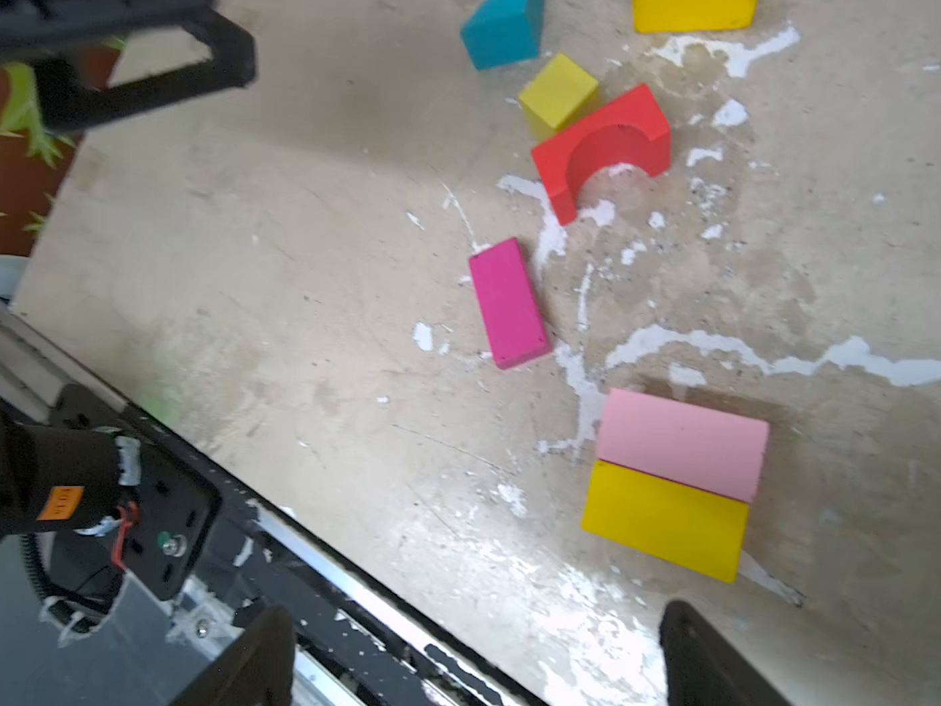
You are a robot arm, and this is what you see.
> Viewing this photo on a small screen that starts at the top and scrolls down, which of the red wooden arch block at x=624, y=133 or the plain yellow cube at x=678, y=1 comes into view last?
the red wooden arch block
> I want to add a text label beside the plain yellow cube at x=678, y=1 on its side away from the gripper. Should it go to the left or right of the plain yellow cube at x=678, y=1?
right
